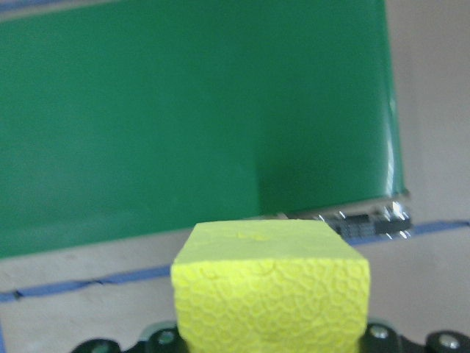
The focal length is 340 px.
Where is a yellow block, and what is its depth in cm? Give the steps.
Pixel: (276, 286)
Edge pixels: (173, 286), (369, 286)
Size in the image = 369 - 173 = 196 px
True size: about 6.5 cm
Distance = focal length * true size / size in the image = 340 * 6.5 / 196 = 11.3 cm
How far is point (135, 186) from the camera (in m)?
0.214
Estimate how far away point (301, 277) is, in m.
0.113
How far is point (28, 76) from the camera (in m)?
0.205
